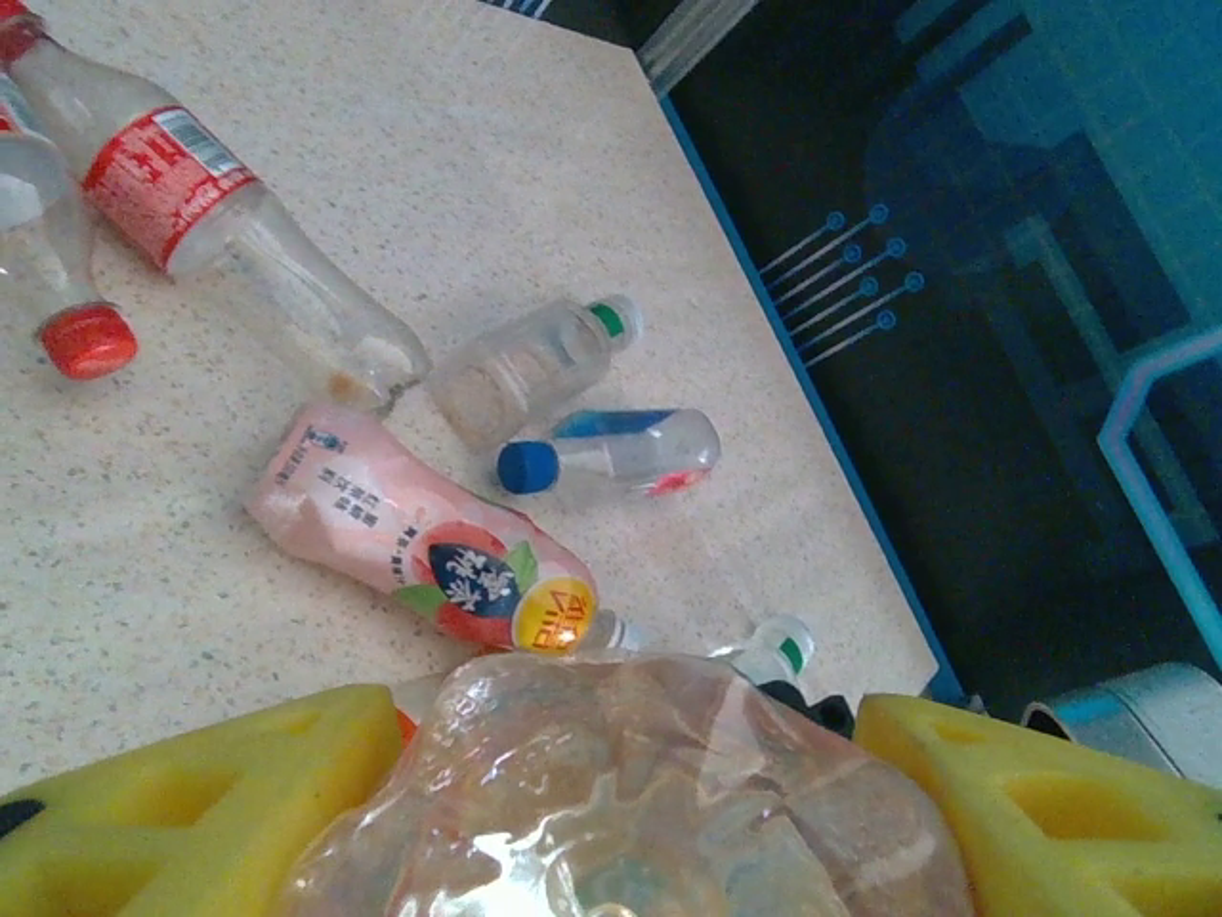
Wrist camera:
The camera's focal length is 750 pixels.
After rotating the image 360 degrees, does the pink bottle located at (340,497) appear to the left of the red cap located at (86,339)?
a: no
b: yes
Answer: a
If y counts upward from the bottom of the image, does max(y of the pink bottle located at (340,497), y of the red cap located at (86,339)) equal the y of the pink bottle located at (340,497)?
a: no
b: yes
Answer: a
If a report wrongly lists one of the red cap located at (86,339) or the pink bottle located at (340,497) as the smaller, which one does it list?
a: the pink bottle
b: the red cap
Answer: a
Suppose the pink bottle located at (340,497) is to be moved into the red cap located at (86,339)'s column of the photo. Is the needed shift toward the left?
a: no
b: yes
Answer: b
